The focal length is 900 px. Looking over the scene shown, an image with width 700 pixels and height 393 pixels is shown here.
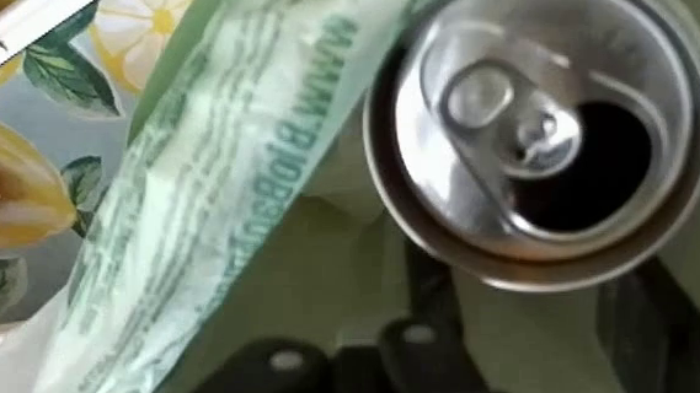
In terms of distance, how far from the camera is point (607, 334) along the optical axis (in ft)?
0.543

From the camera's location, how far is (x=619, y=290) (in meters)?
0.155

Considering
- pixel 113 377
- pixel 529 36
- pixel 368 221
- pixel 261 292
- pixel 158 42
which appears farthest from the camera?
pixel 158 42

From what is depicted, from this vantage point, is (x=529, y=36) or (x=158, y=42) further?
(x=158, y=42)

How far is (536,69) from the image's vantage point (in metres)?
0.138

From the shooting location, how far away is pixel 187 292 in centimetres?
15.8

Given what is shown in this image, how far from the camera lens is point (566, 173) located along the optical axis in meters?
0.144

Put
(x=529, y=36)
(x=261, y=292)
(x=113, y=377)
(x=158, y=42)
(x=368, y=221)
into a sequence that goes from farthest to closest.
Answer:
1. (x=158, y=42)
2. (x=368, y=221)
3. (x=261, y=292)
4. (x=113, y=377)
5. (x=529, y=36)

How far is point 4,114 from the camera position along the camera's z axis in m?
0.385

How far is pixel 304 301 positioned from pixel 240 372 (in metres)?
0.135

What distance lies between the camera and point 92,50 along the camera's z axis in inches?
14.39

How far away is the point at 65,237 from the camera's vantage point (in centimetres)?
41.9

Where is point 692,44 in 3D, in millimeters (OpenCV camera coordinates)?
(51, -23, 134)

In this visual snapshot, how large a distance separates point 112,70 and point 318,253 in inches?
5.83

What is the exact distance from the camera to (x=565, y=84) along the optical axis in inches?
5.45

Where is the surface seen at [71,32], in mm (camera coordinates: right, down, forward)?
(-111, -66, 362)

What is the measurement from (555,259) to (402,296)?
0.412ft

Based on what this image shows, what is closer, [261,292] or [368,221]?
[261,292]

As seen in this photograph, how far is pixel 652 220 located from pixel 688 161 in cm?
1.1

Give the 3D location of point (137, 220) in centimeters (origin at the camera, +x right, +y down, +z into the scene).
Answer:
(-3.7, 0.4, 15.9)

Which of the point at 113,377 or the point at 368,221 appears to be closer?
the point at 113,377

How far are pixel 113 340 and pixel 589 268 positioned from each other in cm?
8.5

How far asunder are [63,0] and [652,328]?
277 mm
